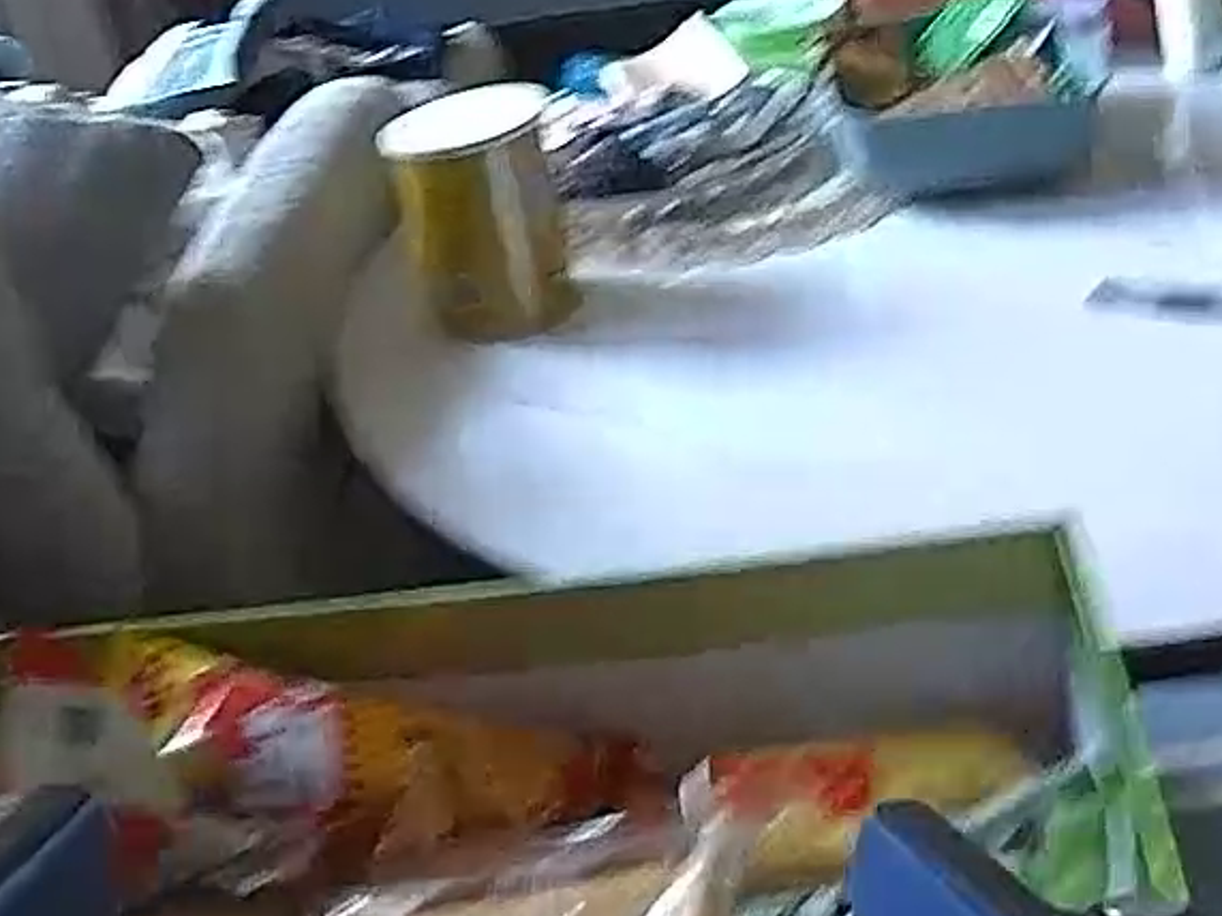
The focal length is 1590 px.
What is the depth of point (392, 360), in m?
0.788
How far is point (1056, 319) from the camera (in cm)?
67.8
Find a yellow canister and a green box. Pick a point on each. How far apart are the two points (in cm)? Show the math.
Yellow canister: at (471, 172), depth ≈ 74.3 cm
Green box: at (899, 636), depth ≈ 32.2 cm
Offset in the image plane ≈ 19.0 cm
Depth offset = 74.3 - 32.2 = 42.1 cm
Straight-line distance = √(offset in the image plane² + depth offset²) = √(19.0² + 42.1²) = 46.2 cm
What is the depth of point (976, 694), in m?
0.323
